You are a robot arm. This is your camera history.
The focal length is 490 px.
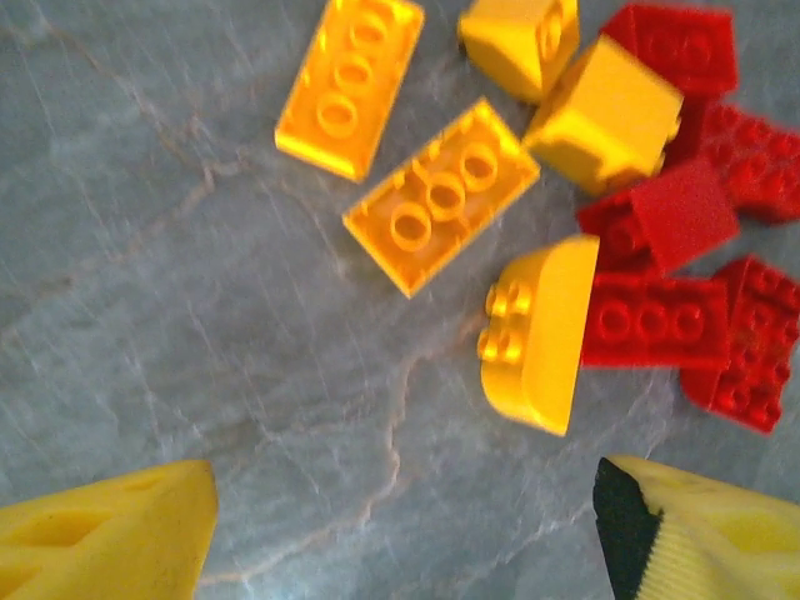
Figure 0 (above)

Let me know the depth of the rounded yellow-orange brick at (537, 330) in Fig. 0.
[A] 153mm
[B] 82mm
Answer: [A]
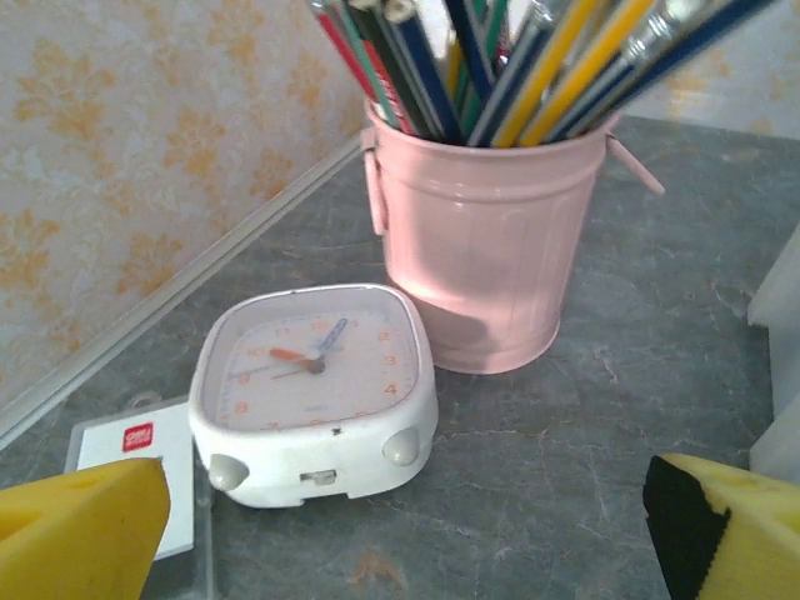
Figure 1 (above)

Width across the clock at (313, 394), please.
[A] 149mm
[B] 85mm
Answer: [B]
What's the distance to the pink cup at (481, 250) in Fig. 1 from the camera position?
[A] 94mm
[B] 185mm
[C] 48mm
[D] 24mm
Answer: [B]
